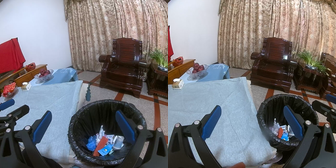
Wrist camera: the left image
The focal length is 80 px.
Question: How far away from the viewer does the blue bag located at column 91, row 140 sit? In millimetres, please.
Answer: 380

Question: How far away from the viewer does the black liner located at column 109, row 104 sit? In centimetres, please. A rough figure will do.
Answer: 41

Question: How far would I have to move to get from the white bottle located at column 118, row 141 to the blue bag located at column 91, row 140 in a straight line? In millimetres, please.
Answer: 160

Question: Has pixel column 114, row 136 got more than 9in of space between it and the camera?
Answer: Yep.

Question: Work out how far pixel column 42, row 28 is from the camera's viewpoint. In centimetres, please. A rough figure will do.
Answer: 158

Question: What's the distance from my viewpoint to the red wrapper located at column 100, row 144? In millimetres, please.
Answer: 337

